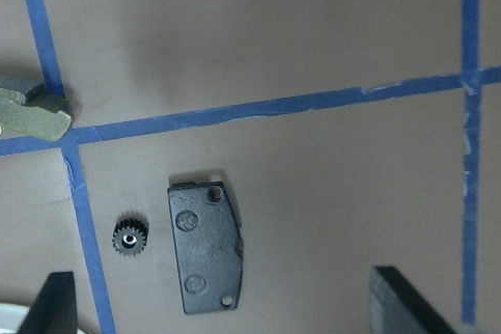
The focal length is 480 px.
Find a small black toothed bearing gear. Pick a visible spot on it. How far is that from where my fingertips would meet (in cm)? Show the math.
Where the fingertips would meet: at (218, 279), depth ≈ 16.0 cm
Small black toothed bearing gear: at (131, 231), depth ≈ 29.2 cm
Forward = object depth - fingertip depth = 29.2 - 16.0 = 13.2 cm
Right of the fingertips ≈ -4.3 cm
Down from the fingertips ≈ 1.8 cm
Straight-line distance = √(forward² + right² + down²) = √(13.2² + (-4.3)² + 1.8²) = 14.0 cm
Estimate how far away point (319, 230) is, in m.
0.302
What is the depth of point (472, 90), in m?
0.279
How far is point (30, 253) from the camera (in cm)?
30.8
